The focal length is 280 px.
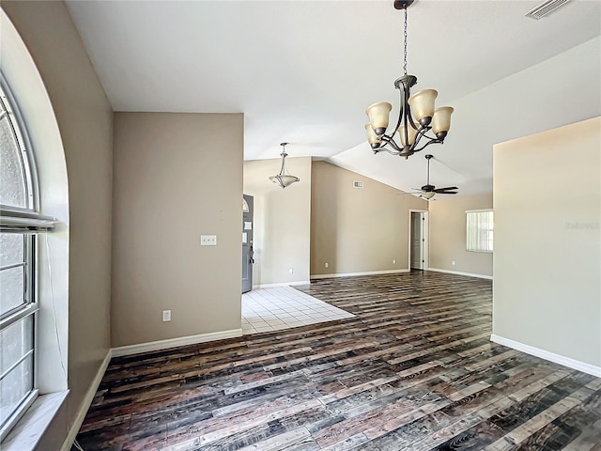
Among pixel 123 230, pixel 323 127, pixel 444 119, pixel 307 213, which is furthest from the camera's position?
pixel 307 213

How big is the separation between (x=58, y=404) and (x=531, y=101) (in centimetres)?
501

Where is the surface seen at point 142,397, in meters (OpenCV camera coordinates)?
(-1.22, 1.33, 2.14)

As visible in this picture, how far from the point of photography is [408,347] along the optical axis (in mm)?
3148

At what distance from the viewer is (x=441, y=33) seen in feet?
6.72

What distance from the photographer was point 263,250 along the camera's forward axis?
253 inches

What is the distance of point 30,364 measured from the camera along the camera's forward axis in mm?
1526

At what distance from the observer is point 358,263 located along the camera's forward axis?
8.30 meters

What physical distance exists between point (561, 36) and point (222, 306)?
3992 mm

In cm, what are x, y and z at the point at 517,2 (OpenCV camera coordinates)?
(139, -143, 178)

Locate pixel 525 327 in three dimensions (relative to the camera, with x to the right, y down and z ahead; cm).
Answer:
(249, 113, 308)

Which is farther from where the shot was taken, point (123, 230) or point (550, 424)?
point (123, 230)

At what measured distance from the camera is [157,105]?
2.88 m

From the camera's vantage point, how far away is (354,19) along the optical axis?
1815 millimetres

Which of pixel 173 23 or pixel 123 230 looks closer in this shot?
pixel 173 23

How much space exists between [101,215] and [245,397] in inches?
77.4

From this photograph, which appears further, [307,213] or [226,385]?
[307,213]

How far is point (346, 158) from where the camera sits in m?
7.41

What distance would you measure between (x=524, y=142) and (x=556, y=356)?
227cm

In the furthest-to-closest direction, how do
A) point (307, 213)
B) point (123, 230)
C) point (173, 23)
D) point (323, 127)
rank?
1. point (307, 213)
2. point (323, 127)
3. point (123, 230)
4. point (173, 23)

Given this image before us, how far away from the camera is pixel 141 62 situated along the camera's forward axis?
215cm

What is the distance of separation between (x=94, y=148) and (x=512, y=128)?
16.0 ft

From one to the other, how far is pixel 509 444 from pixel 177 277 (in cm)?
307
